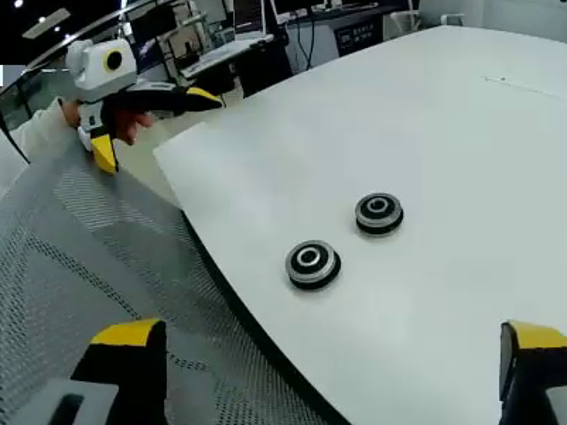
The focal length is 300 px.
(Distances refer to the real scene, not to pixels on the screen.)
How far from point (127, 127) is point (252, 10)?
0.547 meters

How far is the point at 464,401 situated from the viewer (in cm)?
13.1

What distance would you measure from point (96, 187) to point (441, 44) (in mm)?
831

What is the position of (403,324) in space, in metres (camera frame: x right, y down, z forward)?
(0.081, 0.080, 0.188)

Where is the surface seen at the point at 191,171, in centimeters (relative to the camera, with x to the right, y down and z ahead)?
(-14.7, -6.2, 45.7)

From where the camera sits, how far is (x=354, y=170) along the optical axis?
0.333 m

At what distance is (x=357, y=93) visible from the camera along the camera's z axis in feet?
1.631

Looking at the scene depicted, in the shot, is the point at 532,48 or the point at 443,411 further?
the point at 532,48

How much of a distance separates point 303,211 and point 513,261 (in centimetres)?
20.8

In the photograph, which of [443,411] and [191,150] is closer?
[443,411]

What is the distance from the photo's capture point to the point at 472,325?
165mm

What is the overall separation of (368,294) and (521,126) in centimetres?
31.4

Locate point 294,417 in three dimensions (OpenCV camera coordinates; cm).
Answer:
(0.3, 13.9, 16.8)

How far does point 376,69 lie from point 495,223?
19.01 inches

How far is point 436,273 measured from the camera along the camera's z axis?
206 millimetres

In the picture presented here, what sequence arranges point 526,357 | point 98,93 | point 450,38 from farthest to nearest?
point 450,38, point 98,93, point 526,357

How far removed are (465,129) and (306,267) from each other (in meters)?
0.281

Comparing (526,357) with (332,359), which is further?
(332,359)

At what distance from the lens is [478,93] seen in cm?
38.5

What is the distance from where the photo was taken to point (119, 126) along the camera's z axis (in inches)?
13.10

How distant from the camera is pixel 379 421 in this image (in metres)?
0.145

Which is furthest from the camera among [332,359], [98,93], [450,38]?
[450,38]

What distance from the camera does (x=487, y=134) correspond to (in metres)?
0.303
